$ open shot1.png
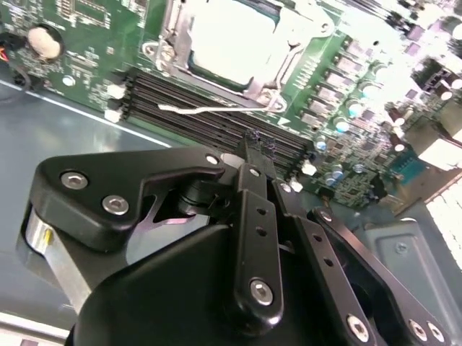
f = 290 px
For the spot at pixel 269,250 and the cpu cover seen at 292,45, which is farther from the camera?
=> The cpu cover seen at 292,45 is further away.
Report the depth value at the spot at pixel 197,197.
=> Somewhere near 4.2 inches.
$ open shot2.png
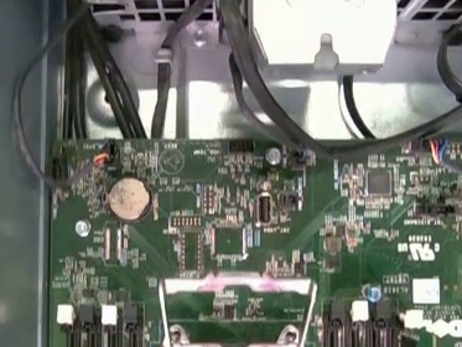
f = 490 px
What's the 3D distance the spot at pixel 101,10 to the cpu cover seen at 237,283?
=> Best guess: 5.9 inches.
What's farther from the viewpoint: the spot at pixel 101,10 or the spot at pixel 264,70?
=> That would be the spot at pixel 101,10.
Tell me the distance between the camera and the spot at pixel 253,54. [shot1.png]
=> The depth is 6.8 inches.
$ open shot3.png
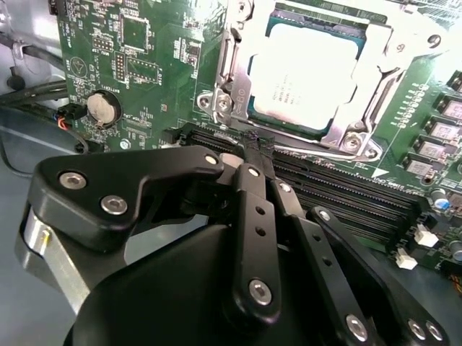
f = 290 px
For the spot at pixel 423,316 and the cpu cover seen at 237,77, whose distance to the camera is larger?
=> The more distant is the cpu cover seen at 237,77.
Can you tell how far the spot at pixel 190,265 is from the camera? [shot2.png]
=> It's roughly 9.4 inches from the lens.
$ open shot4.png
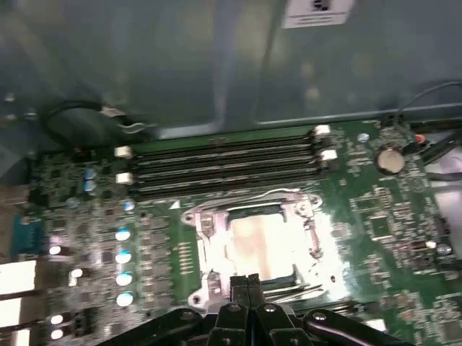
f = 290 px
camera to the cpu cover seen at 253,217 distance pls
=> It's 7.9 inches away.
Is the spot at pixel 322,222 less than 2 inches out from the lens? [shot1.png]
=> No
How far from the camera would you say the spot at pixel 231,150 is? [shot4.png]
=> The camera is 8.7 inches from the spot at pixel 231,150.
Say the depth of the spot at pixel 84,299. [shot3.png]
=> The camera is 2.4 inches from the spot at pixel 84,299.
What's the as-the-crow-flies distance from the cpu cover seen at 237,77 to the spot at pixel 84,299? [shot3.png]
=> Around 4.6 inches, point to point.
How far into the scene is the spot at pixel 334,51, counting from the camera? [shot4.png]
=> Close to 6.1 inches.
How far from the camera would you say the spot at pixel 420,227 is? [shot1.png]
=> 7.6 inches or so.
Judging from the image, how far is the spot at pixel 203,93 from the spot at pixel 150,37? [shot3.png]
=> 1.6 inches
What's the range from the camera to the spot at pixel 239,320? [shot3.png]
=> Approximately 2.3 inches.
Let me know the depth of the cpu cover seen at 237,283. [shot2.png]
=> Looks like 9.4 inches.
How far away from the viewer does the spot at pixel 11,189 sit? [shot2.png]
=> 7.9 inches, roughly.
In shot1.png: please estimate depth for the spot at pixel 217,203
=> That's 4.4 inches.
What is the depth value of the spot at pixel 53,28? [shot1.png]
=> 7.2 inches, roughly.
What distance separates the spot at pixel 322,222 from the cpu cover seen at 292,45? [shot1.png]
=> My estimate is 4.4 inches.
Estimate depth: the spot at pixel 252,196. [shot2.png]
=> Roughly 9.6 inches.
